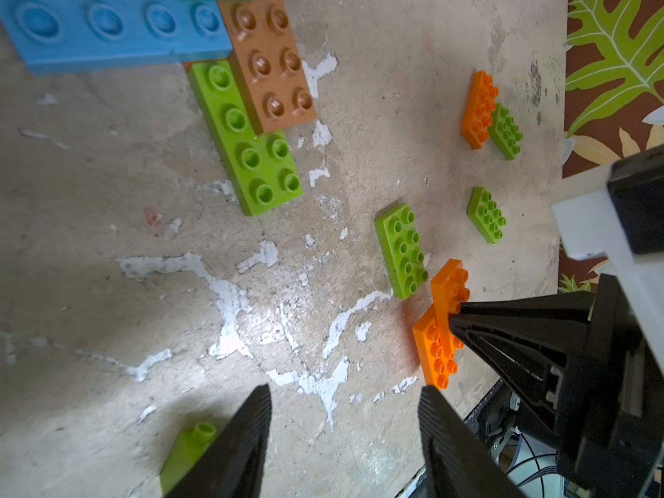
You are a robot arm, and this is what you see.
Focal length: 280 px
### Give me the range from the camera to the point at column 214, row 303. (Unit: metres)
0.139

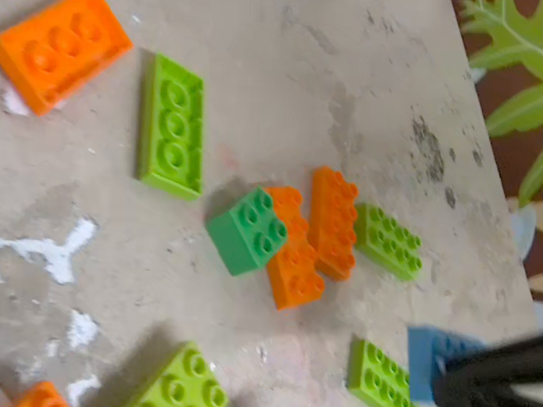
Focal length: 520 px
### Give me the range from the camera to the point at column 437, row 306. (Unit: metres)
0.456

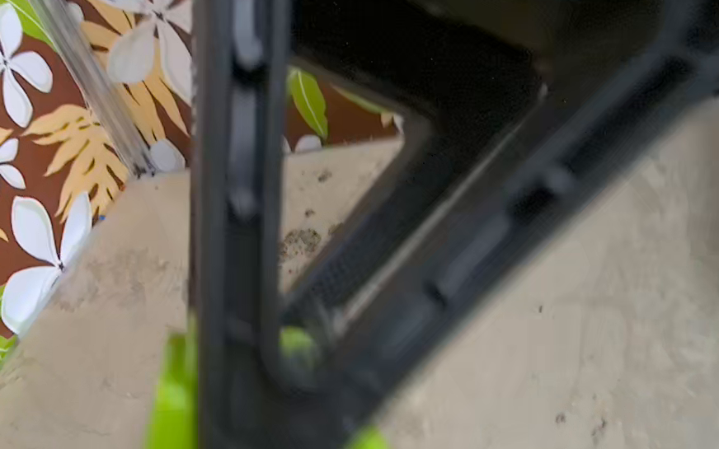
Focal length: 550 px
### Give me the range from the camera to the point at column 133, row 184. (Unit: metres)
0.799

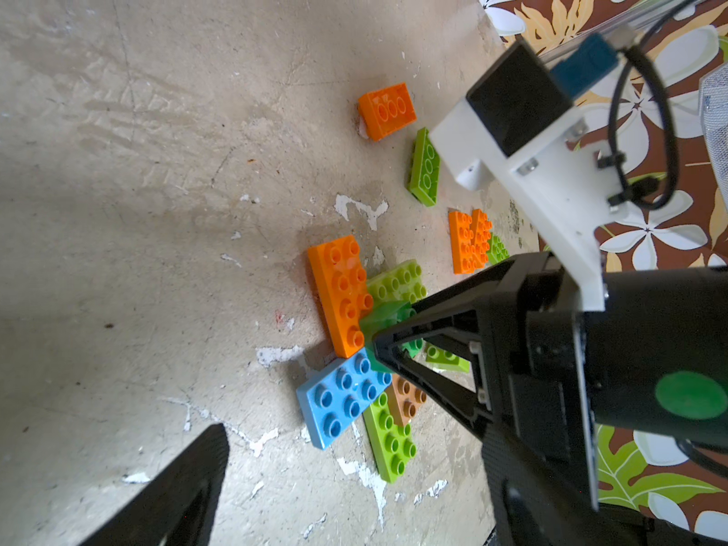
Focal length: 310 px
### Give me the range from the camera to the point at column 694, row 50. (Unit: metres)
0.551

